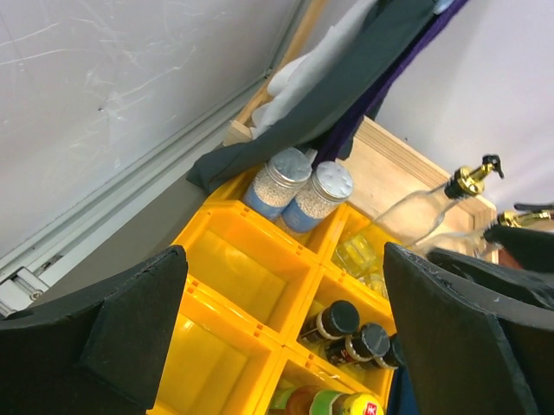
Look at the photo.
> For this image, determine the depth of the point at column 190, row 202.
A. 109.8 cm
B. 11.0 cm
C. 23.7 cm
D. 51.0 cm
D
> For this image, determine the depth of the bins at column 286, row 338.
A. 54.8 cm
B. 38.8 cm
B
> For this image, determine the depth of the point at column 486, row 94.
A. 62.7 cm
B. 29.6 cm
A
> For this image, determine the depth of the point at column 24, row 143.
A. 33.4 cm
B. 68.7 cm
A
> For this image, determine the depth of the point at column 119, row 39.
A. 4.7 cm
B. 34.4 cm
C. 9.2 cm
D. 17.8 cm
B
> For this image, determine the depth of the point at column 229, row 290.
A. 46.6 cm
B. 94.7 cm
A
